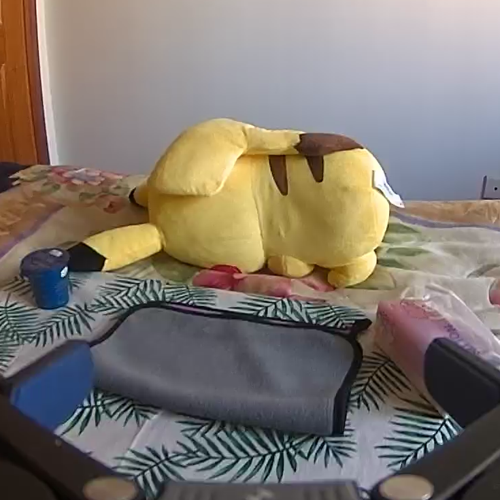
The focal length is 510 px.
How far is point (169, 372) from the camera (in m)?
0.521
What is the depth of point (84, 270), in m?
0.729
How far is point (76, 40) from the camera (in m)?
1.855
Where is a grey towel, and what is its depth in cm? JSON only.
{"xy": [184, 360], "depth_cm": 54.7}
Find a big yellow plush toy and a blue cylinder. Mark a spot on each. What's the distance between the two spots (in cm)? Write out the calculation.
Big yellow plush toy: at (237, 194), depth ≈ 75.9 cm
Blue cylinder: at (45, 267), depth ≈ 62.0 cm
Difference in the image plane ≈ 26.9 cm
Depth difference = 75.9 − 62.0 = 13.9 cm
Straight-line distance = √(difference in the image plane² + depth difference²) = √(26.9² + 13.9²) = 30.3 cm
